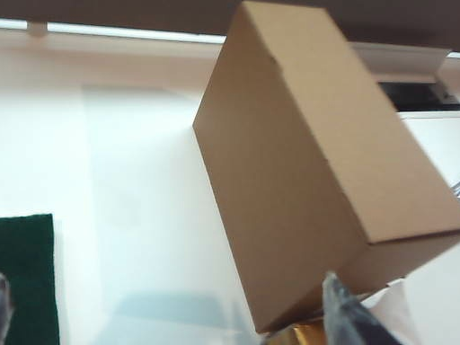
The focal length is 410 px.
- camera depth of the cardboard box at (325, 185): 26 cm
- the cardboard box at (325, 185) width (real): 18 cm
- the cardboard box at (325, 185) measured length: 26 cm
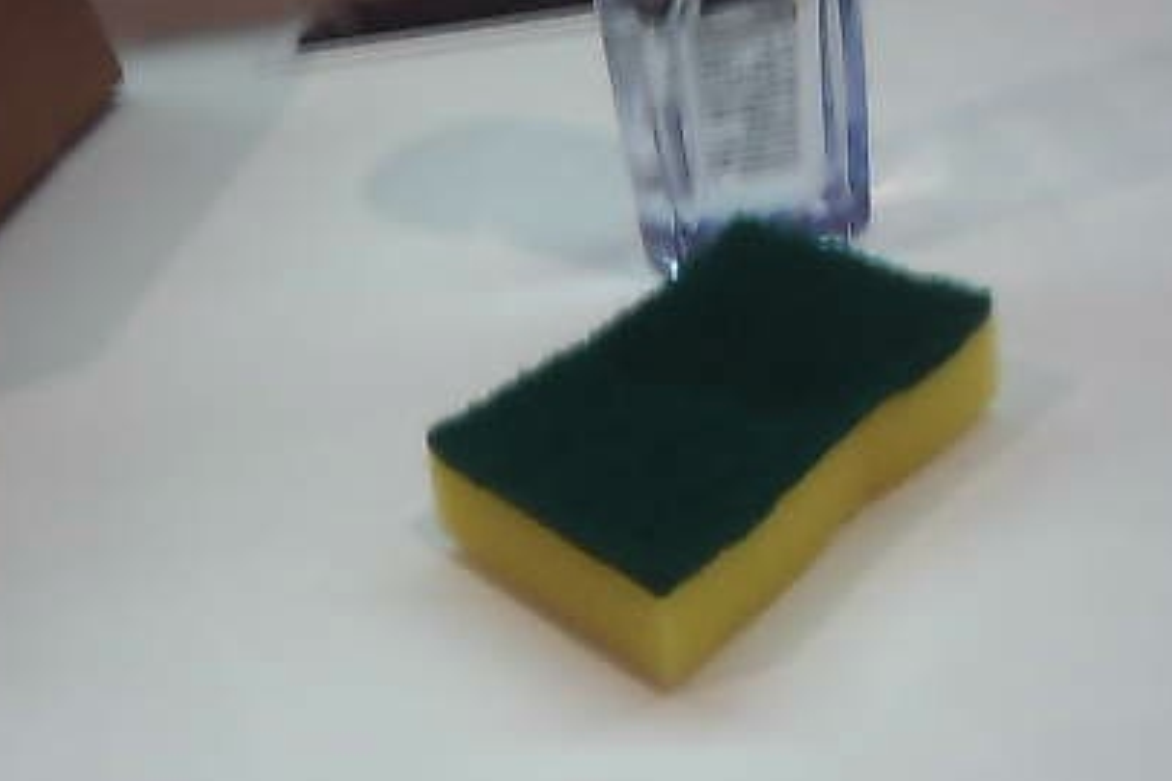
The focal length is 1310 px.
- camera depth of the sponge at (649, 484): 25 cm
- the sponge at (649, 484) measured length: 11 cm
